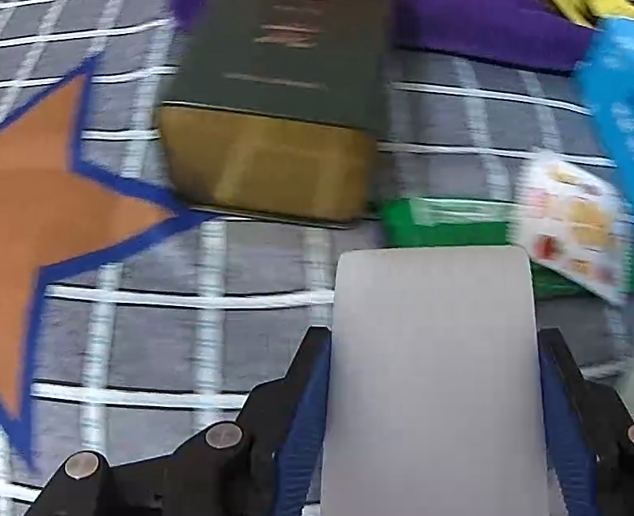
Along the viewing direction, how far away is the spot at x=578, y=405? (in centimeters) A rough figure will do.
~8 cm
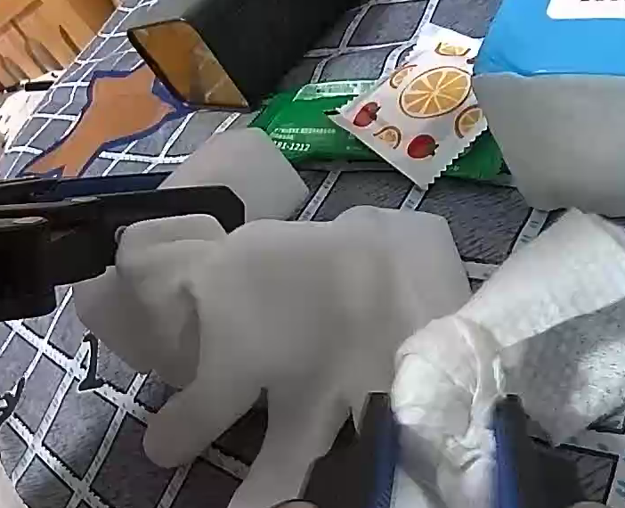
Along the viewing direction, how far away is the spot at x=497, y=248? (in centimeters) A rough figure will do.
~15 cm
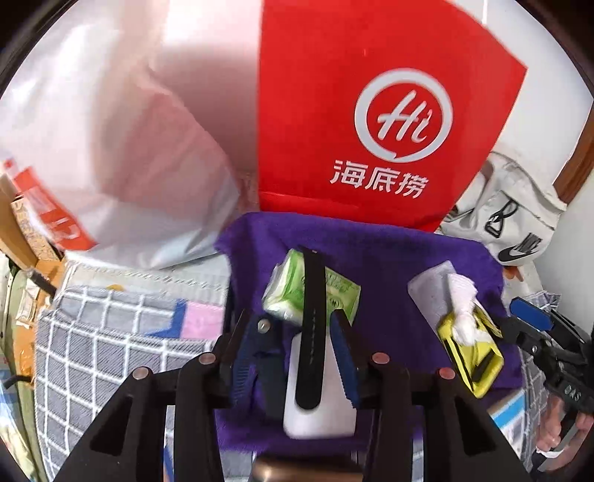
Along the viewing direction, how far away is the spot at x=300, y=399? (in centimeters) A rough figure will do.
~13 cm
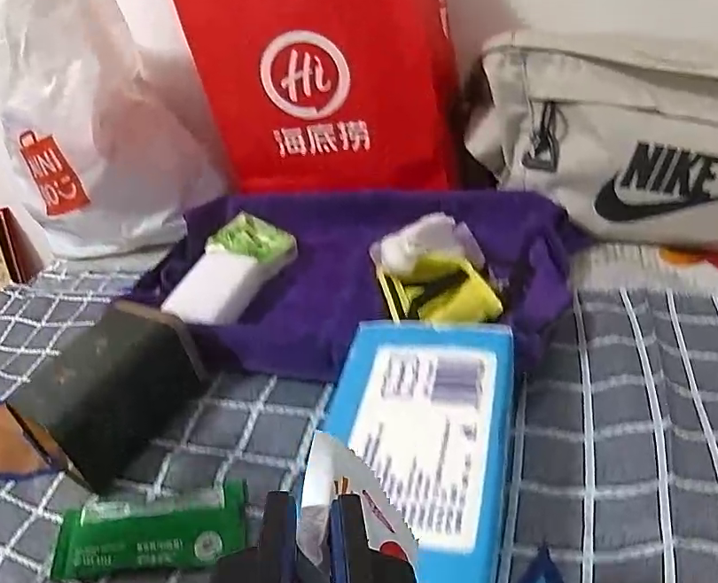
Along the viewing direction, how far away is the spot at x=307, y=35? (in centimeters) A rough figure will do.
~45 cm
